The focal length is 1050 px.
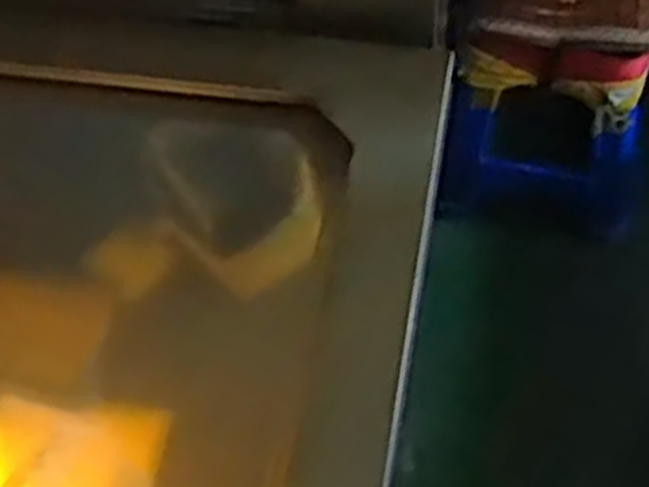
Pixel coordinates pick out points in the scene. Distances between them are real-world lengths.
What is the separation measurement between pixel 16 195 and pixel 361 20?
1.336 feet

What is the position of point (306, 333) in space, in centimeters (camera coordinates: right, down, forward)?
(-1.5, 7.7, 89.6)

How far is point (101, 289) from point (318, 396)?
26.6 cm

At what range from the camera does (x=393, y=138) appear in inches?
35.55

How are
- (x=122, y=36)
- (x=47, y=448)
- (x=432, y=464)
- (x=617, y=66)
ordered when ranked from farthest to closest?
(x=432, y=464) > (x=617, y=66) > (x=122, y=36) > (x=47, y=448)

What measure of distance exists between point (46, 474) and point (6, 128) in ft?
1.224

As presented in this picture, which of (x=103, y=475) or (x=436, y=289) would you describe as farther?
(x=436, y=289)

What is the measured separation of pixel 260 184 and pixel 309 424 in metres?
0.231

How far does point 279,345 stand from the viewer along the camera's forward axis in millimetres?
897

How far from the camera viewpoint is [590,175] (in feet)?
6.169

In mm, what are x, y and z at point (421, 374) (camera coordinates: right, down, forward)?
(175, 237, 1880)

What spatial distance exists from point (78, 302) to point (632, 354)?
1.183 metres

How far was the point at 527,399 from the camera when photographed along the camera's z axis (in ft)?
6.200

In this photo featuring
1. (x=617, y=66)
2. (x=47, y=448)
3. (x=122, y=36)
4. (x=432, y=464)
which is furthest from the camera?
(x=432, y=464)

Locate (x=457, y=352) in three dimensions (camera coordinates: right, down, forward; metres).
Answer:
(0.241, 0.196, 1.879)

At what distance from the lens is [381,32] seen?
96.4 centimetres

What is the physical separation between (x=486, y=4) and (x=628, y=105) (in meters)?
0.294

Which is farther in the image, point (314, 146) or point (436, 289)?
point (436, 289)

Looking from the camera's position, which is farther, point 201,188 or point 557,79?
point 557,79

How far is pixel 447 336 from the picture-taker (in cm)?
187.7

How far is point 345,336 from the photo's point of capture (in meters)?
0.891

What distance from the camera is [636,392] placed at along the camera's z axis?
1.881 metres

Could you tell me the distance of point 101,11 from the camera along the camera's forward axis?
100.5 centimetres
